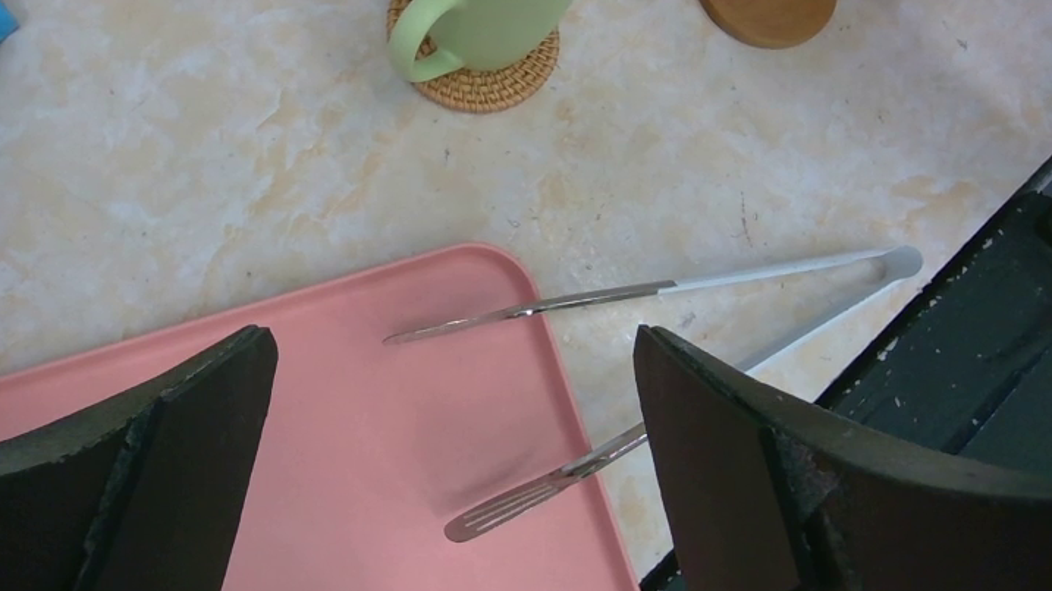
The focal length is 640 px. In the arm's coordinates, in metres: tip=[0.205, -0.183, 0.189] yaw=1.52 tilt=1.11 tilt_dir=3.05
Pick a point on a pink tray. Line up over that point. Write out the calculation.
Pink tray: pixel (413, 426)
Where the gripper would land: (423, 382)
Error right in the image ≈ -0.005 m
Error up in the image ≈ -0.021 m
Image right, in the arm's axes = (cos(yaw), sin(yaw)) = (cos(1.52), sin(1.52)) = (0.051, 0.999)
Image up, in the arm's axes = (-sin(yaw), cos(yaw)) = (-0.999, 0.051)
Move = error right × image right + error up × image up = -0.005 × (0.051, 0.999) + (-0.021) × (-0.999, 0.051) = (0.021, -0.006) m
New position = tip + move = (0.205, -0.183) + (0.021, -0.006) = (0.226, -0.189) m
Distance to move = √(0.021² + (-0.006)²) = 0.022 m
Lined up to begin with (within 0.02 m)? 0.022 ≥ 0.02, so no
